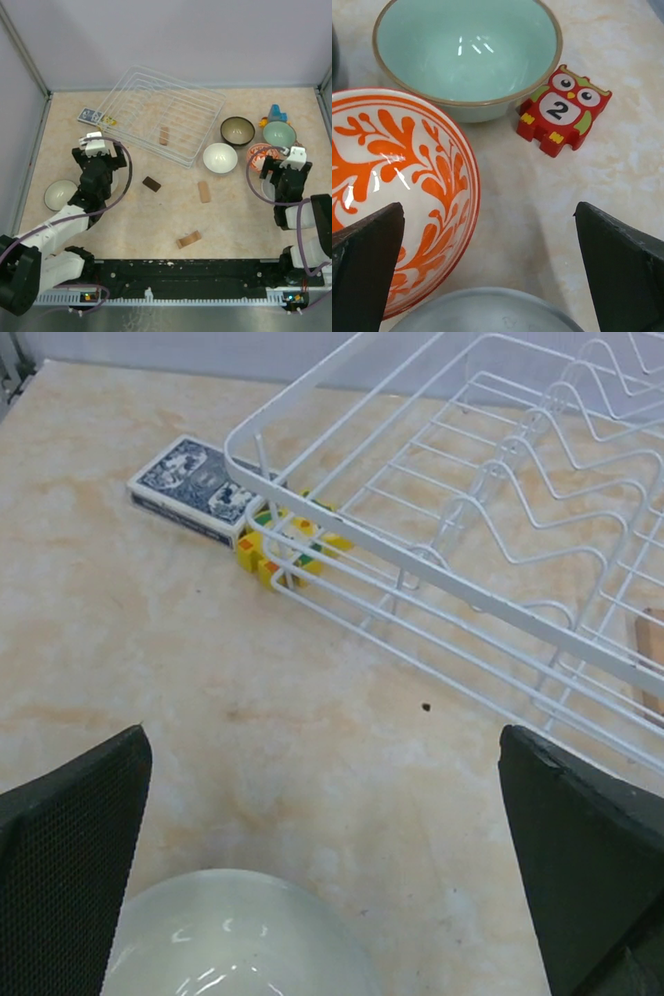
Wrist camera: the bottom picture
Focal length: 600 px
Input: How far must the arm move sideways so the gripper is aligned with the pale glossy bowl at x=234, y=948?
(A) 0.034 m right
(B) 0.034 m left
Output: B
